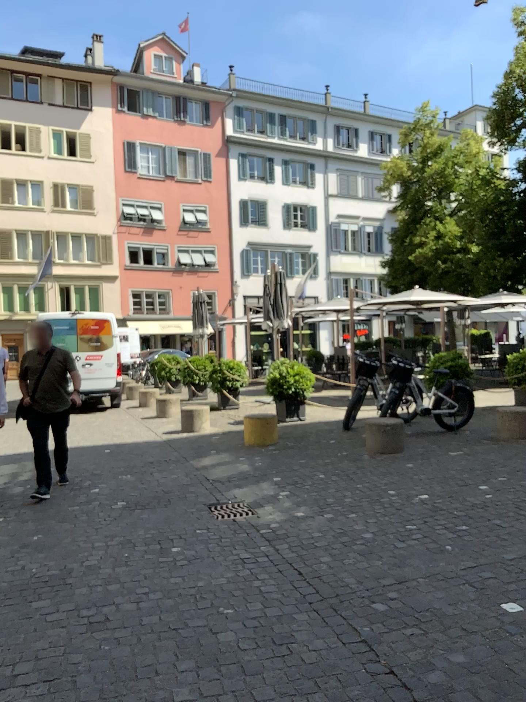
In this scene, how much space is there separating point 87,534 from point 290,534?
1.55 metres

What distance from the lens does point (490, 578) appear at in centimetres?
341

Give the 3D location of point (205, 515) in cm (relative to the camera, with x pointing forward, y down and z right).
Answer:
(498, 141, -50)

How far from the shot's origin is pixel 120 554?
13.4 ft

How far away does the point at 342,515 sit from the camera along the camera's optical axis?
4.84 m

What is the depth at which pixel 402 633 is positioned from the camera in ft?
9.38

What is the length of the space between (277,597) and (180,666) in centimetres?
83

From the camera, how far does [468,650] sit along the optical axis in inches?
105

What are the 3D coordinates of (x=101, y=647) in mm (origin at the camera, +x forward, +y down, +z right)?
(2789, 1410, -770)

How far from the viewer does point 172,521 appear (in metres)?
4.84

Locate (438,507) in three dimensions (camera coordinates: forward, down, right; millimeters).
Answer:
(4863, 1306, 1438)

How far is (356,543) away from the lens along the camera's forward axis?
4164 mm

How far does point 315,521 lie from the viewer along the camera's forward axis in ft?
15.5

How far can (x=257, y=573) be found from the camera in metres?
3.69
